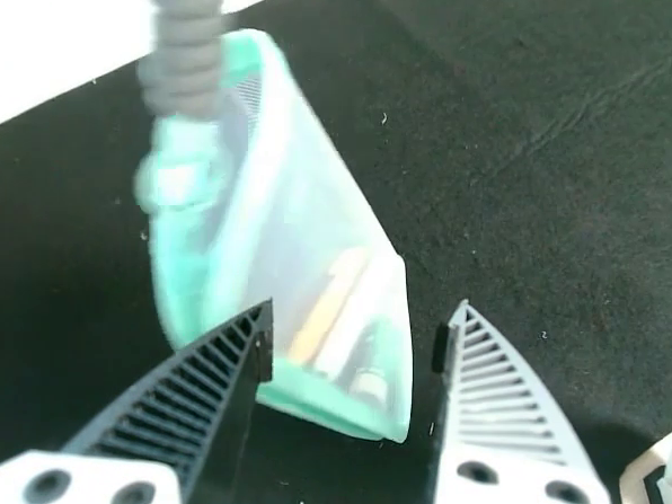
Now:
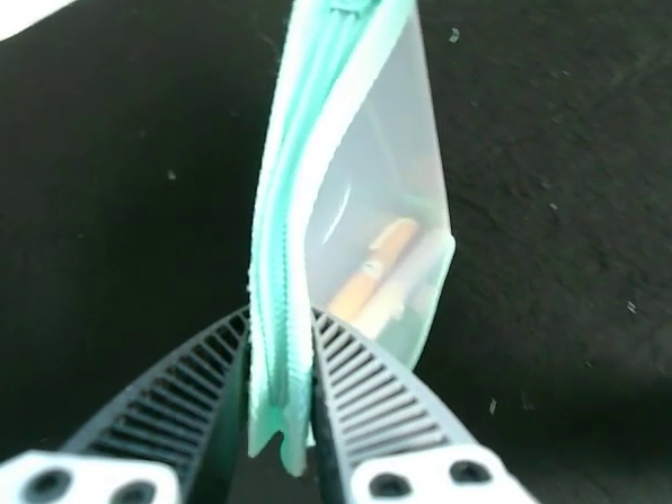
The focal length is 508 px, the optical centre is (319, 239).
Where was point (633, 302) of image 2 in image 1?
[545, 331]
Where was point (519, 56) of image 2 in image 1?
[438, 134]
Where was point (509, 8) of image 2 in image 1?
[428, 97]
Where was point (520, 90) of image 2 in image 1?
[440, 161]
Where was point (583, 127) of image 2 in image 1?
[493, 189]
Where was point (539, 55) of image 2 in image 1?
[454, 133]
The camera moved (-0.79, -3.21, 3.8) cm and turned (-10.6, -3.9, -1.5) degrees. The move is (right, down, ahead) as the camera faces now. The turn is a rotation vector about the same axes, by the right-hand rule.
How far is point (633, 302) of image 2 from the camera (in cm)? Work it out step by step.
Same point in image 1: (545, 331)
Lens distortion: small
Without the rotation = (545, 331) rotated by (10.6, 3.9, 1.5) degrees = (582, 244)
Disparity in y = 244 - 302 = -58 px
Pixels from centre = 244 - 239 = 5 px
Depth = (focal length * move down - pixels from centre * move ahead) / disparity = (508 * (-3.21) - 5 * 3.8) / (-58) = (-1630.68 - 19) / (-58) = -1649.68 / (-58) = 28.4 cm
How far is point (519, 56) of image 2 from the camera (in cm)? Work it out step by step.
Same point in image 1: (438, 134)
Lens distortion: small
Without the rotation = (438, 134) rotated by (10.6, 3.9, 1.5) degrees = (488, 32)
Disparity in x = 488 - 519 = -31 px
Pixels from centre = 488 - 319 = 169 px
Depth = (focal length * move right - pixels from centre * move ahead) / disparity = (508 * (-0.79) - 169 * 3.8) / (-31) = (-401.32 - 642.2) / (-31) = -1043.52 / (-31) = 33.7 cm
